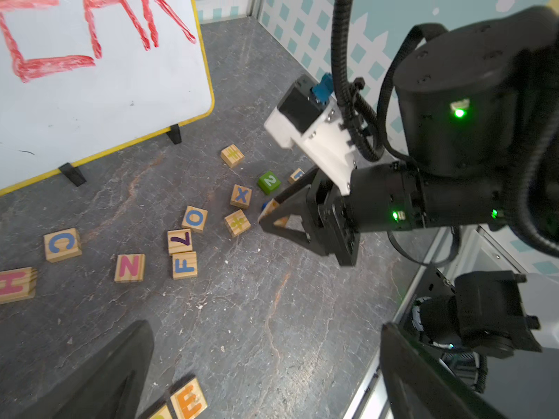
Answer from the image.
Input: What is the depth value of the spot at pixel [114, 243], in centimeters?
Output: 29.3 cm
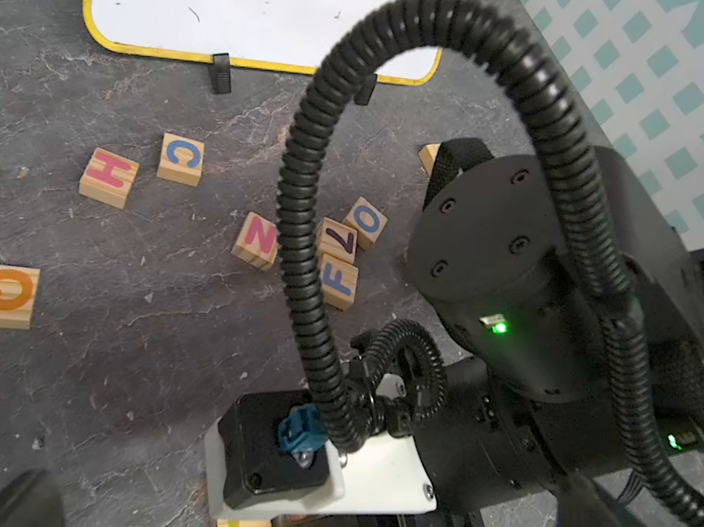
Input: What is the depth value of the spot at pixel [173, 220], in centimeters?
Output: 34.7 cm
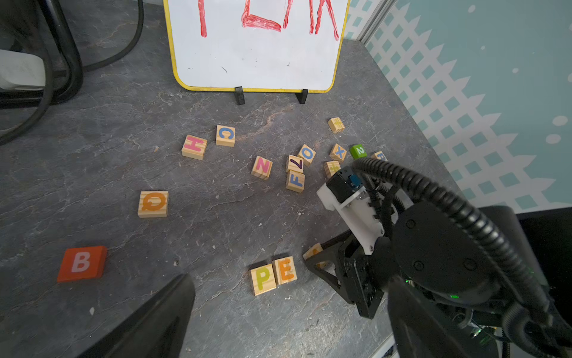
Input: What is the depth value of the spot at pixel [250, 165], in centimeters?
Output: 34.8 cm
